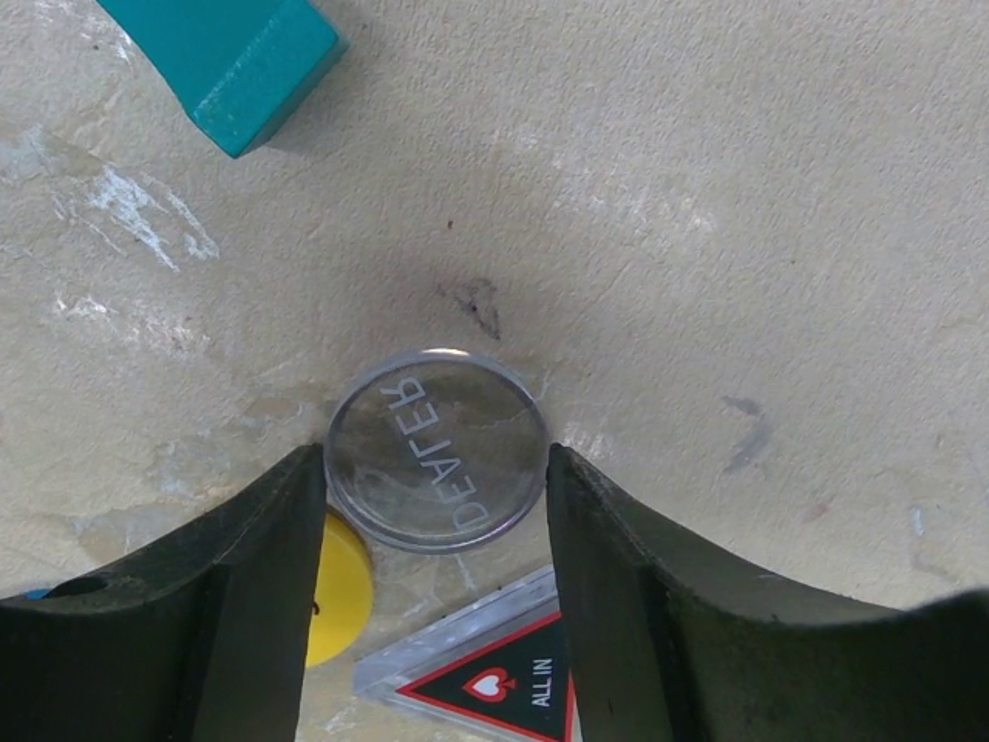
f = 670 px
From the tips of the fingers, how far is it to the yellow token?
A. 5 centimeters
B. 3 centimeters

B

